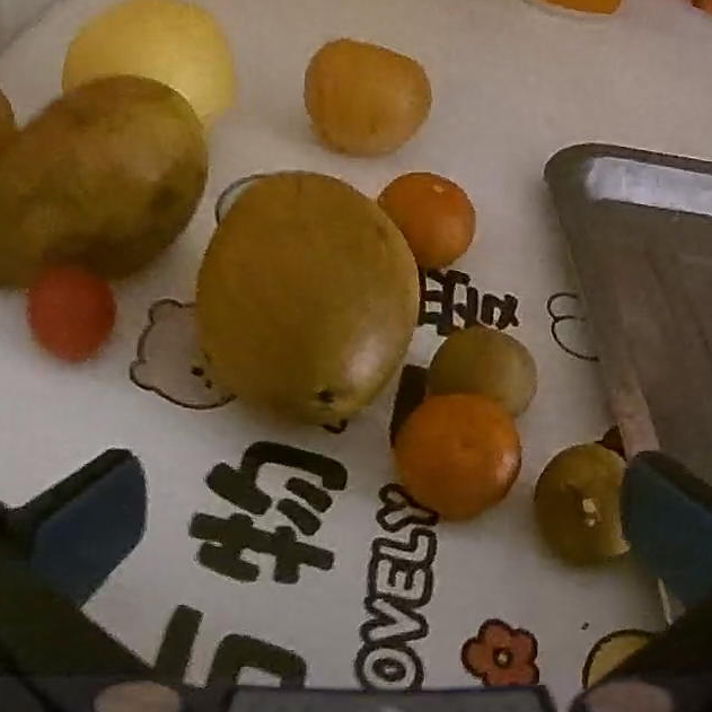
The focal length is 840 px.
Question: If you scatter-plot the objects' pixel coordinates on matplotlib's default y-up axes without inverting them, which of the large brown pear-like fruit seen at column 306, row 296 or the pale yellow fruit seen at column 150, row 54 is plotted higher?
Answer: The large brown pear-like fruit

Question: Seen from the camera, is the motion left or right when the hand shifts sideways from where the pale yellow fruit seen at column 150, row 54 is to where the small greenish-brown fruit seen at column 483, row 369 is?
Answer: Right

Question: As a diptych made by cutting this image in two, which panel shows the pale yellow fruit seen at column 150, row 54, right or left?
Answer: Left

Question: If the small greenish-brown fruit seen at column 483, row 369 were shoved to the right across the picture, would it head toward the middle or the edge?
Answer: The edge

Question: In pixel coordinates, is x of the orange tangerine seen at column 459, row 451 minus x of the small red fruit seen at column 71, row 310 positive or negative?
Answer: Positive

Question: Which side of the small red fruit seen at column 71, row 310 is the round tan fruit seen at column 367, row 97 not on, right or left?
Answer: Left

